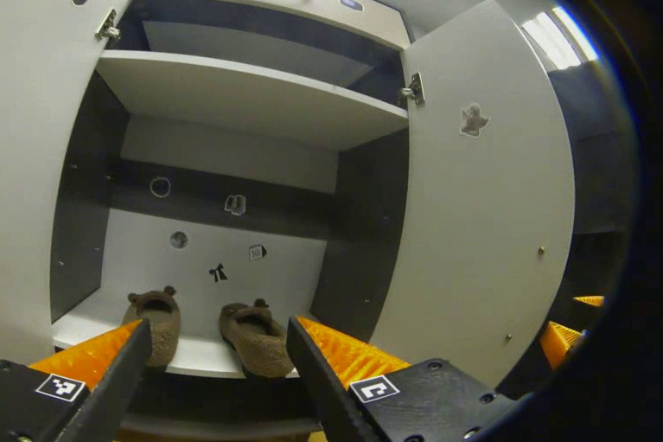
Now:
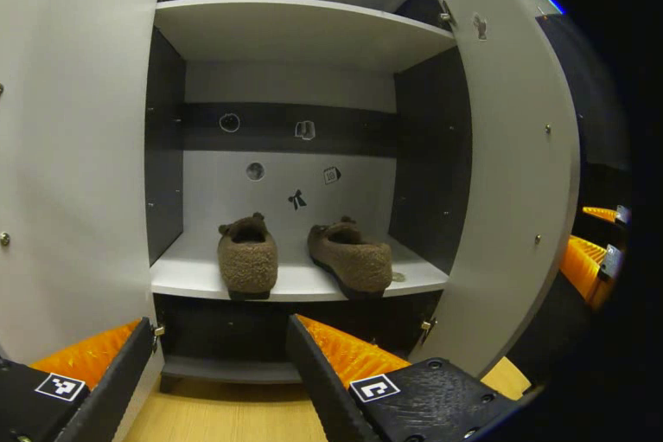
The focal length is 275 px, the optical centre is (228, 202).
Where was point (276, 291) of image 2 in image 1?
[174, 365]
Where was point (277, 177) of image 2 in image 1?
[201, 249]
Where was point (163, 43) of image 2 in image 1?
[106, 93]
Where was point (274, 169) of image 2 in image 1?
[198, 241]
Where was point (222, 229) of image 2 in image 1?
[131, 298]
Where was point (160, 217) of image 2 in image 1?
[75, 271]
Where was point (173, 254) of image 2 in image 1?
[81, 311]
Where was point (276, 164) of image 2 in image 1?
[201, 236]
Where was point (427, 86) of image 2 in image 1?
[370, 168]
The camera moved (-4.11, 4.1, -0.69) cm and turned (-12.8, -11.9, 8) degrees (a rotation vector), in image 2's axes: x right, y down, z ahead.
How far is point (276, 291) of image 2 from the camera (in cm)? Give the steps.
Same point in image 1: (174, 365)
Lens distortion: too large to triangulate
Estimated depth ≈ 35.8 cm
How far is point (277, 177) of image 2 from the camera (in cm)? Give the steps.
Same point in image 1: (201, 249)
Lens distortion: too large to triangulate
Estimated depth ≈ 60.6 cm
